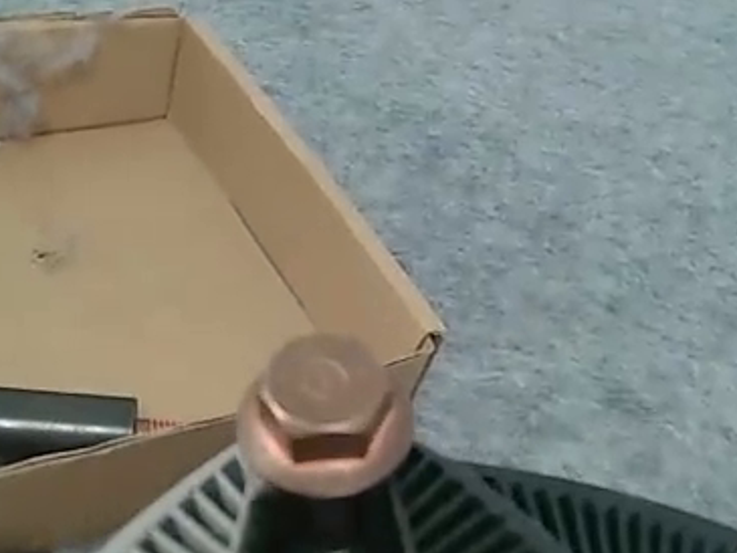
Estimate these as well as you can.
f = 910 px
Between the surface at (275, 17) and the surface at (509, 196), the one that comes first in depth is the surface at (509, 196).
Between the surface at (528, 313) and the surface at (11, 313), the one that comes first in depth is the surface at (11, 313).
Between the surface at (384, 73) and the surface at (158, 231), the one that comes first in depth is the surface at (158, 231).
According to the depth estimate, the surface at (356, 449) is 0.119 meters from the camera.
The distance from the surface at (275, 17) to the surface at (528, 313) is 0.228 meters.
